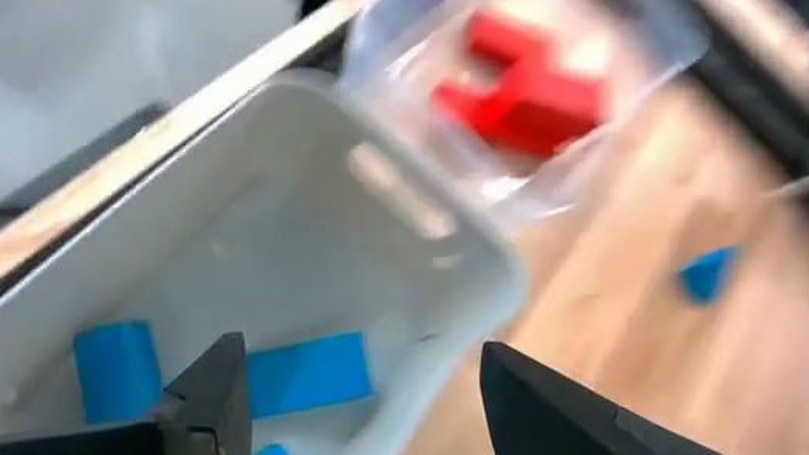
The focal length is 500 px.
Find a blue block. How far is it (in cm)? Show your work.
Location: (308, 375)
Endpoints: (301, 344), (313, 408)
Apparent size = sqrt((313 - 301)^2 + (408 - 344)^2) = 65 px
True size ≈ 3.0 cm
Depth = focal length * true size / apparent size = 500 * 3.0 / 65 = 23.1 cm
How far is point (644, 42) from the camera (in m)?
0.421
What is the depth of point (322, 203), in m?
0.262
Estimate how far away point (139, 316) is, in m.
0.233
